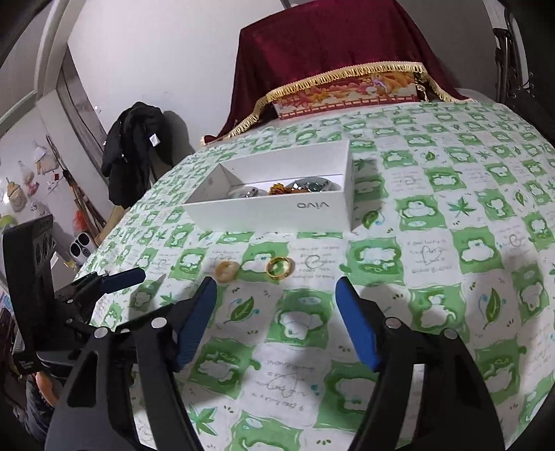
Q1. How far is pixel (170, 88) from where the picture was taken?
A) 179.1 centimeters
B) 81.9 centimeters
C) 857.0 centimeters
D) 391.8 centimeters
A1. B

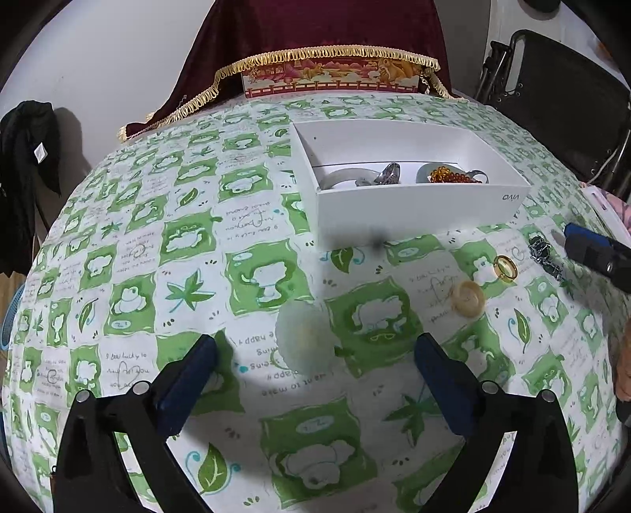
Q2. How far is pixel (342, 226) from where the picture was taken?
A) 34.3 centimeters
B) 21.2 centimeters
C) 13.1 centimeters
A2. C

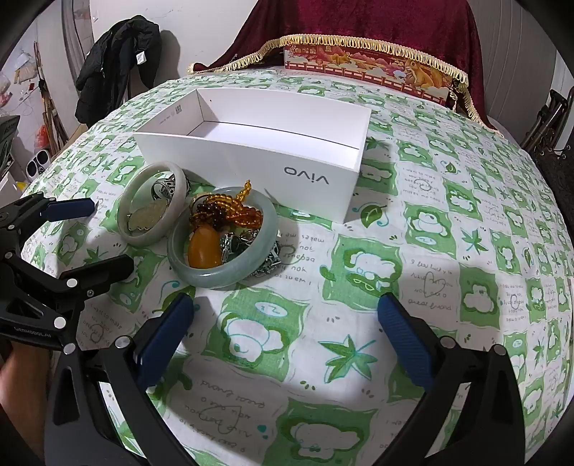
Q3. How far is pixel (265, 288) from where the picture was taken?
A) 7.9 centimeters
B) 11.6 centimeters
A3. B

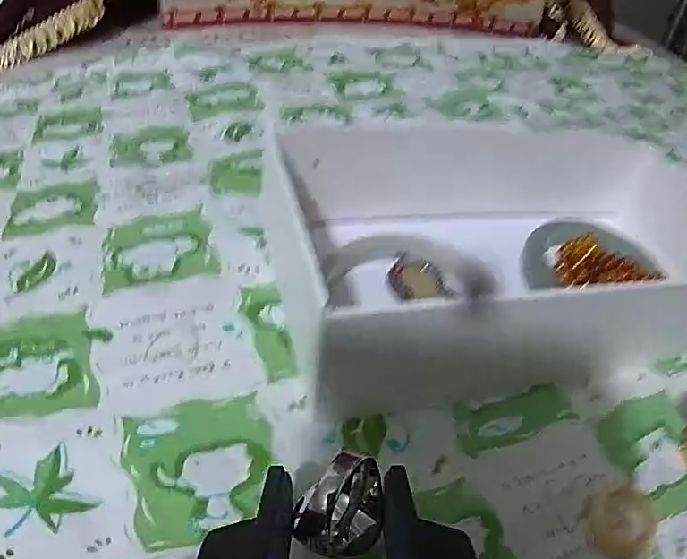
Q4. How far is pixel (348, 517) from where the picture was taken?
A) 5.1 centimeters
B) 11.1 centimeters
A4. B

